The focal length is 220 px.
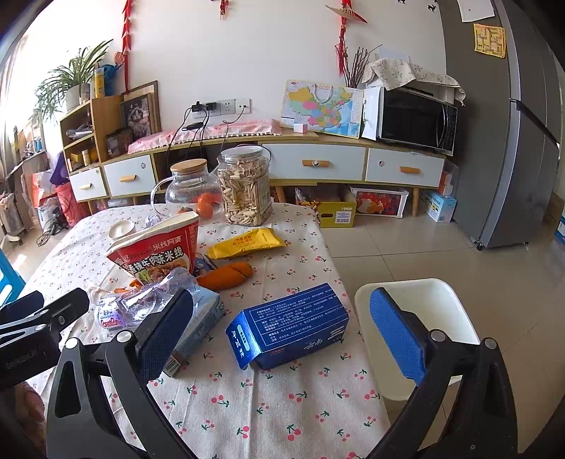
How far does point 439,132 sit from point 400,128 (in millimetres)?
243

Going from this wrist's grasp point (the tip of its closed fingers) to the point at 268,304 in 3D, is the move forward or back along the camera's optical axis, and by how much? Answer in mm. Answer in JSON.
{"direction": "forward", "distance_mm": 98}

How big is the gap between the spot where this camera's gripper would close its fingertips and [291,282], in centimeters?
18.8

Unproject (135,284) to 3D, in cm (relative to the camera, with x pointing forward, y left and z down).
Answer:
(27.2, 22.7, 8.2)

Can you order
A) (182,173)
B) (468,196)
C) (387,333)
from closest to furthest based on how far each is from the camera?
(387,333)
(182,173)
(468,196)

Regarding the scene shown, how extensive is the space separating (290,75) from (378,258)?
100.9cm

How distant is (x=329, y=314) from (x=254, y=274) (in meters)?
0.142

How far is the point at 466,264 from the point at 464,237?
0.268 metres

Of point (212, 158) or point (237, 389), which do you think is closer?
point (237, 389)

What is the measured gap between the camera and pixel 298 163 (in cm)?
93.6

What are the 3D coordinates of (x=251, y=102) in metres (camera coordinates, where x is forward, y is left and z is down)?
(1.026, 0.167, -0.695)

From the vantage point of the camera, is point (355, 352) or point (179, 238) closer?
point (355, 352)

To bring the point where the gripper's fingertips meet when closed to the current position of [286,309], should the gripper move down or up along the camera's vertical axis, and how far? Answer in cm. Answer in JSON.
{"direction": "down", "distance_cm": 4.8}

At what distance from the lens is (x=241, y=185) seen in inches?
16.07

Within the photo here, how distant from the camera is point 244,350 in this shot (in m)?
0.190

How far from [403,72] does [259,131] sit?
699mm

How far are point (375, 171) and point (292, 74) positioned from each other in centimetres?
66.8

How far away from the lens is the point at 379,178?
0.966 m

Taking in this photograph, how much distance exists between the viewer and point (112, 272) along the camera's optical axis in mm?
308

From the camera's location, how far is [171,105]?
1.003 metres

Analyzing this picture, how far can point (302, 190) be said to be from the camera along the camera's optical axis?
1056 mm

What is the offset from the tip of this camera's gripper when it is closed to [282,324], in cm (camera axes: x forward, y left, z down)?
(7.6, 0.1, 5.8)

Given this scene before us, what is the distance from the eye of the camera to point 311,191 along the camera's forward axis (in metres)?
1.090

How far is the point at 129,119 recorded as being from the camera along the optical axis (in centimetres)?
98.7

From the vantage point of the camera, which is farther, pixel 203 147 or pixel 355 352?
pixel 203 147

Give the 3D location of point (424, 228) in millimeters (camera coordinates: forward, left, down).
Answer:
(1001, -770, -9)

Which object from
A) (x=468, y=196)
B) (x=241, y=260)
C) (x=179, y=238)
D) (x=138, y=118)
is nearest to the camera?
(x=179, y=238)
